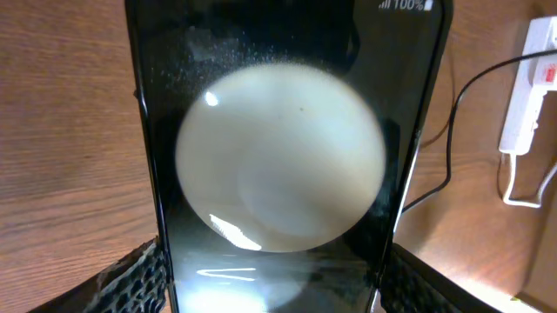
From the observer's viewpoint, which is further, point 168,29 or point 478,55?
point 478,55

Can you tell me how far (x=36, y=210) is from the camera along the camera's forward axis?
153 mm

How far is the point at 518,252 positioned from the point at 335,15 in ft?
2.75

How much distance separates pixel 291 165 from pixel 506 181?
60.3 cm

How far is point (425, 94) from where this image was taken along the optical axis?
6.9 cm

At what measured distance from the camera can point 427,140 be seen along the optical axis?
0.34 metres

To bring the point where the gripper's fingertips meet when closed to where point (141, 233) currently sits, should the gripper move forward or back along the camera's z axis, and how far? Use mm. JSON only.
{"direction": "forward", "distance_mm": 90}

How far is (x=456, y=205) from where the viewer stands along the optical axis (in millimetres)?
422

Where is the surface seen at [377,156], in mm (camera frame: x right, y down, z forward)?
(26, 0, 74)

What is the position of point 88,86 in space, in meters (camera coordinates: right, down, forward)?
(-0.104, -0.039, 0.153)

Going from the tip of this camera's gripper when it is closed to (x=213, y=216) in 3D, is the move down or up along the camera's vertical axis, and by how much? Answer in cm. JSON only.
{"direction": "up", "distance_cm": 1.7}

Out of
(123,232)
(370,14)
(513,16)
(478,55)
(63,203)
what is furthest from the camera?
(513,16)

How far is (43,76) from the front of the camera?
14.3cm

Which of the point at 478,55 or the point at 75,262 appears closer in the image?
the point at 75,262

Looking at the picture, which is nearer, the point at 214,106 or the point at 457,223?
the point at 214,106

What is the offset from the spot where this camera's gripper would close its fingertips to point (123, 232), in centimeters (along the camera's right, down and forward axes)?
(-9.8, 1.4, 8.4)

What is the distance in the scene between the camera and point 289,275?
9.0cm

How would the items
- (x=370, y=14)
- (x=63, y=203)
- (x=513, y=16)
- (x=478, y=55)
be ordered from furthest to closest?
(x=513, y=16)
(x=478, y=55)
(x=63, y=203)
(x=370, y=14)

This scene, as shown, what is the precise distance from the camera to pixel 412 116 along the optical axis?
0.07 m

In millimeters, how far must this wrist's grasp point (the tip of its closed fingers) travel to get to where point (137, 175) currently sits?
122

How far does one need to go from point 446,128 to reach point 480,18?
14.1cm

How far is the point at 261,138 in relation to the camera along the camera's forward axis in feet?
0.23

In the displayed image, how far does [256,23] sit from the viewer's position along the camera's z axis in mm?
62

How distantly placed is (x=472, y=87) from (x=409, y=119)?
0.38m

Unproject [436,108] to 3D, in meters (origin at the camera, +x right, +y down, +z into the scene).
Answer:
(0.189, -0.059, 0.338)

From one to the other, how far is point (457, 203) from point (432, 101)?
0.19 m

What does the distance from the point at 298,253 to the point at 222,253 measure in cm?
2.3
